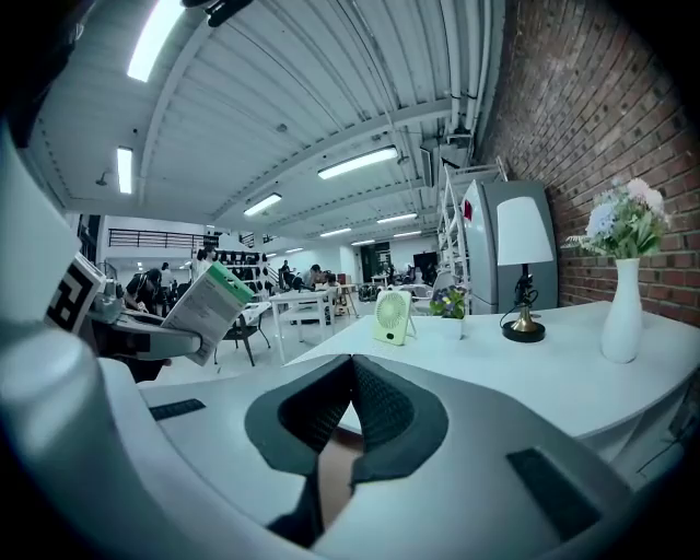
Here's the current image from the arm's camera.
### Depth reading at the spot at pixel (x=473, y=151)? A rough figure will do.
1.6 m

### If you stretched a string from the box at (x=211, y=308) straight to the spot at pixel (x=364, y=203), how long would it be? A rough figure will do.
4.4 m

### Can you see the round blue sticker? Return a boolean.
false

